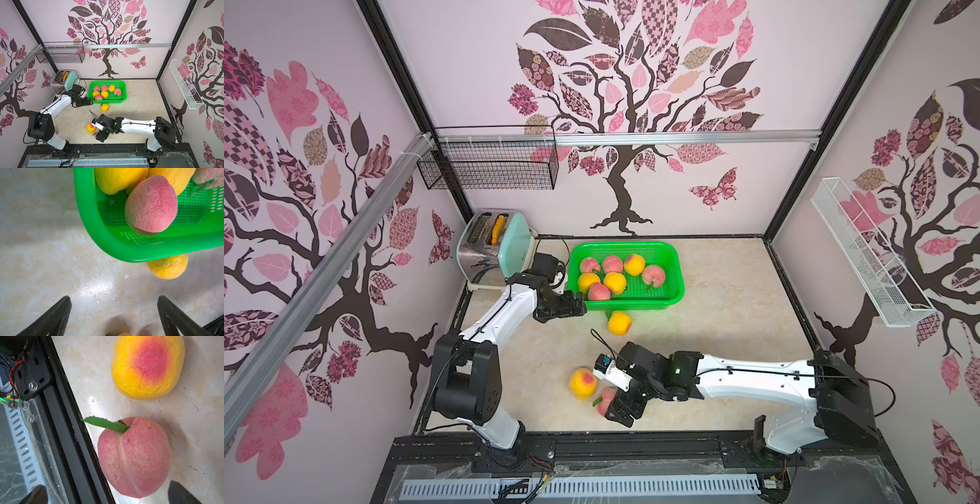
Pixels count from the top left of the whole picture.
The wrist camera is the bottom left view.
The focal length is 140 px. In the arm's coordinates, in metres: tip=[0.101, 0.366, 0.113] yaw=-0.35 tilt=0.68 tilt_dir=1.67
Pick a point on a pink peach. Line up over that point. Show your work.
Pink peach: pixel (133, 458)
Going straight down, the gripper lands at: (121, 477)
Gap right in the picture ≈ 0.011 m
Gap up in the picture ≈ 0.017 m
Picture right, in the arm's axes = (cos(yaw), sin(yaw)) = (cos(-0.35), sin(-0.35)) = (0.939, -0.343)
Picture up, in the arm's axes = (-sin(yaw), cos(yaw)) = (0.343, 0.939)
Move = gap right · picture right + gap up · picture up = 0.011 · (0.939, -0.343) + 0.017 · (0.343, 0.939) = (0.016, 0.012) m
Target = tip + move = (0.101, 0.366) + (0.016, 0.012) = (0.117, 0.378) m
Distance to move = √(0.016² + 0.012²) = 0.02000 m
Lined up to begin with (within 0.02 m)? 0.02000 ≥ 0.02, so no
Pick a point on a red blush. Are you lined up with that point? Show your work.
Red blush: pixel (148, 358)
Going straight down, the gripper lands at: (121, 477)
Gap right in the picture ≈ 0.026 m
Gap up in the picture ≈ 0.096 m
Picture right, in the arm's axes = (cos(yaw), sin(yaw)) = (cos(-0.35), sin(-0.35)) = (0.939, -0.343)
Picture up, in the arm's axes = (-sin(yaw), cos(yaw)) = (0.343, 0.939)
Move = gap right · picture right + gap up · picture up = 0.026 · (0.939, -0.343) + 0.096 · (0.343, 0.939) = (0.057, 0.081) m
Target = tip + move = (0.101, 0.366) + (0.057, 0.081) = (0.158, 0.447) m
Distance to move = √(0.057² + 0.081²) = 0.099 m
Lined up (within 0.02 m)? 0.099 ≥ 0.02, so no
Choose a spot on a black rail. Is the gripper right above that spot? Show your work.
Black rail: pixel (75, 441)
Going straight down, the gripper lands at: (121, 477)
Gap right in the picture ≈ -0.091 m
Gap up in the picture ≈ 0.023 m
Picture right, in the arm's axes = (cos(yaw), sin(yaw)) = (cos(-0.35), sin(-0.35)) = (0.939, -0.343)
Picture up, in the arm's axes = (-sin(yaw), cos(yaw)) = (0.343, 0.939)
Move = gap right · picture right + gap up · picture up = -0.091 · (0.939, -0.343) + 0.023 · (0.343, 0.939) = (-0.078, 0.053) m
Target = tip + move = (0.101, 0.366) + (-0.078, 0.053) = (0.023, 0.419) m
Distance to move = √((-0.078)² + 0.053²) = 0.094 m
Lined up (within 0.02 m)? 0.094 ≥ 0.02, so no
